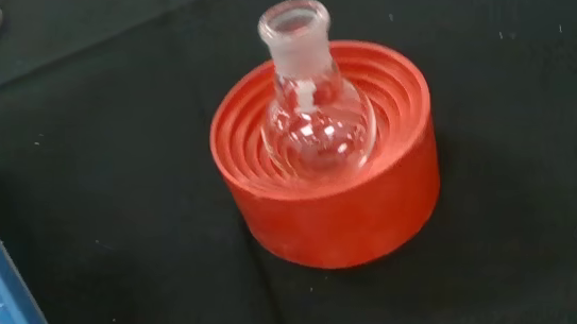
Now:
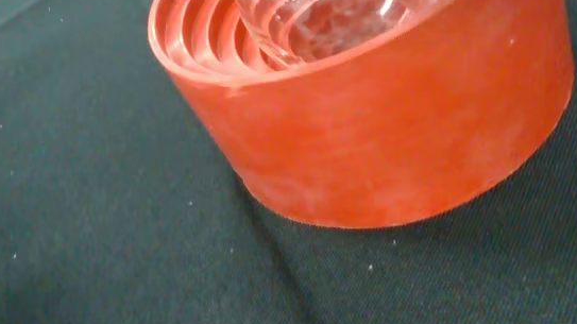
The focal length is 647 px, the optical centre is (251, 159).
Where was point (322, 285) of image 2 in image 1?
[285, 294]
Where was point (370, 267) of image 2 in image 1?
[311, 288]
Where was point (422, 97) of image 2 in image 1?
[349, 216]
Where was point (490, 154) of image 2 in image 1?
[381, 242]
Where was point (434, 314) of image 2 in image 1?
[339, 319]
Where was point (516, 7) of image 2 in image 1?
[400, 180]
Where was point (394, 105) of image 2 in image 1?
[335, 218]
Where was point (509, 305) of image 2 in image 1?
[374, 320]
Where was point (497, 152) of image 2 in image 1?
[385, 241]
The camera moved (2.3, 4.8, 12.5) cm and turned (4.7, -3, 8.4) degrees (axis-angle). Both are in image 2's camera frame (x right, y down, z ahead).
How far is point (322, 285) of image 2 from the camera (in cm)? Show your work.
In image 1: (285, 294)
Lens distortion: small
Without the rotation = (285, 294) rotated by (-4.7, 3, -8.4) degrees = (344, 342)
Disparity in y = 342 − 285 = 57 px
Pixels from centre = 342 − 159 = 183 px
Depth = (focal length × move down − pixels from centre × move ahead) / disparity = (647 × 4.8 − 183 × 12.5) / 57 = (3105.6 − 2287.5) / 57 = 818.1 / 57 = 14.4 cm
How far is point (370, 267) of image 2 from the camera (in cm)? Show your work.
In image 1: (311, 288)
Lens distortion: small
Without the rotation = (311, 288) rotated by (-4.7, 3, -8.4) degrees = (369, 332)
Disparity in y = 332 − 267 = 65 px
Pixels from centre = 332 − 159 = 173 px
Depth = (focal length × move down − pixels from centre × move ahead) / disparity = (647 × 4.8 − 173 × 12.5) / 65 = (3105.6 − 2162.5) / 65 = 943.1 / 65 = 14.5 cm
